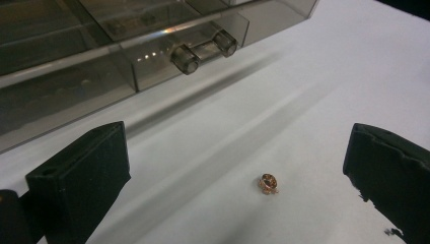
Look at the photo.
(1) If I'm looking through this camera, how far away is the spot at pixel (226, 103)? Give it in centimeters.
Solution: 19.8 cm.
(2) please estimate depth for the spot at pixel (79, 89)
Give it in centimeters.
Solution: 8.4 cm.
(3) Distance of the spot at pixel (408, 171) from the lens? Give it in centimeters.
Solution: 6.2 cm.
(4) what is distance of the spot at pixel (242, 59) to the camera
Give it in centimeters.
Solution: 24.1 cm.
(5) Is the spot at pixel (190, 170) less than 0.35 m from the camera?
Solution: Yes.
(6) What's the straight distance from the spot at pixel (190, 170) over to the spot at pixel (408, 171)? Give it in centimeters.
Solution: 11.9 cm.
